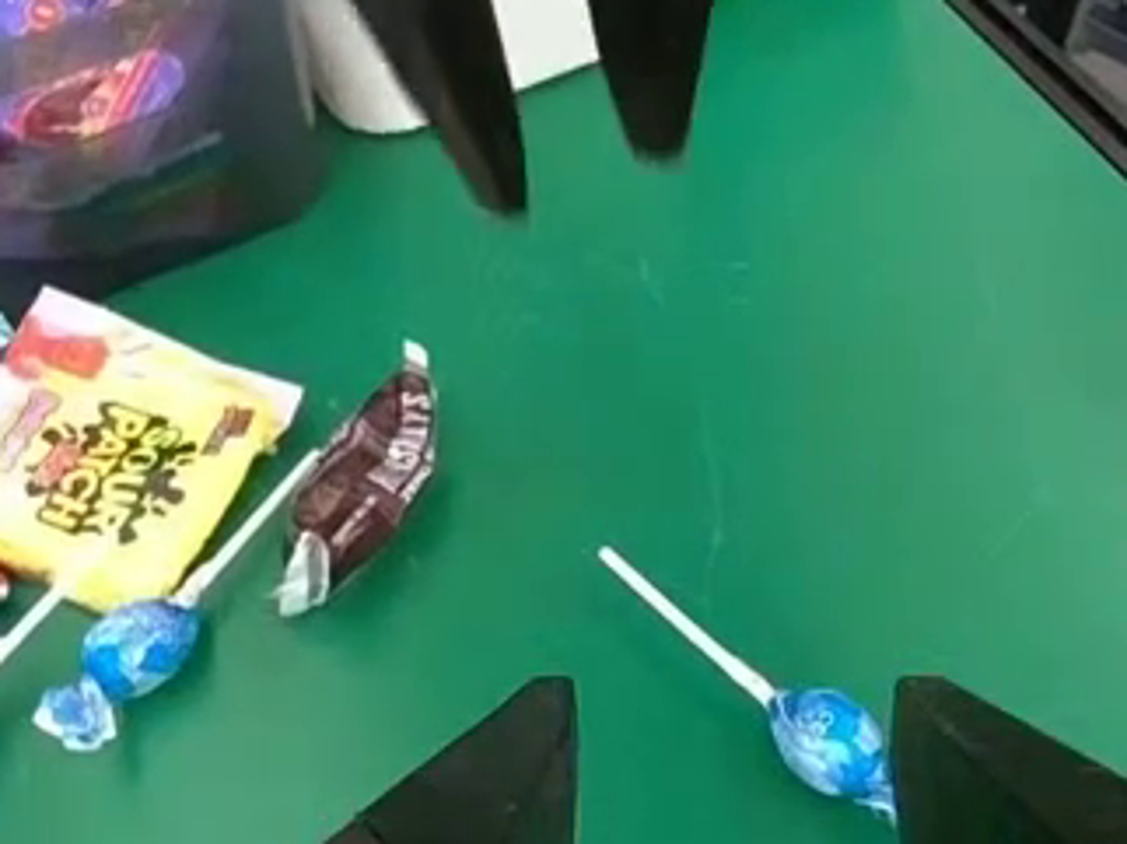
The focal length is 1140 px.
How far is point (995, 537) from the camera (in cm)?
26.9
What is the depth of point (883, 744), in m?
0.228
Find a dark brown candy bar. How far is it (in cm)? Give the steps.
Position in the image: (358, 492)
Edge pixels: (282, 614), (428, 380)
Size in the image = √((428 - 282)² + (614 - 380)²) = 276 px
True size ≈ 6.6 cm
Depth = focal length × true size / size in the image = 1140 × 6.6 / 276 = 27.3 cm
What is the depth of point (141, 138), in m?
0.304
